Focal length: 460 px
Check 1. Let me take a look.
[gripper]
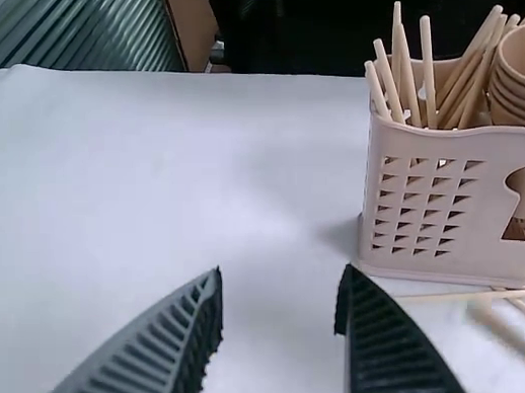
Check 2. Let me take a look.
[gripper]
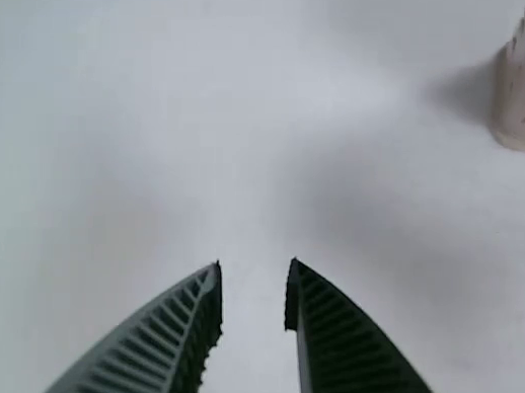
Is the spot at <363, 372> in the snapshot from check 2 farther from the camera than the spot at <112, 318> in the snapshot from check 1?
no
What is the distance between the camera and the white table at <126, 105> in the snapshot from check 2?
~13.5 in
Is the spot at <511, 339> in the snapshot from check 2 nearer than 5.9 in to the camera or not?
no
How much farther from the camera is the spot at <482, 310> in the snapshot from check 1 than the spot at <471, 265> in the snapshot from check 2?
3.6 in
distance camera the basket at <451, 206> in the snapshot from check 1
~11.8 in
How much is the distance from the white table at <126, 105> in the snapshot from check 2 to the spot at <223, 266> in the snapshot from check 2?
~5.7 in
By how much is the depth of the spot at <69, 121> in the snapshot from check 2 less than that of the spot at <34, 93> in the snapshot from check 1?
8.6 in
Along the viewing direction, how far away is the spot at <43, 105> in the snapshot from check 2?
~14.3 in
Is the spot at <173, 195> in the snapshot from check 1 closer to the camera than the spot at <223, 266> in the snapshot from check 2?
no
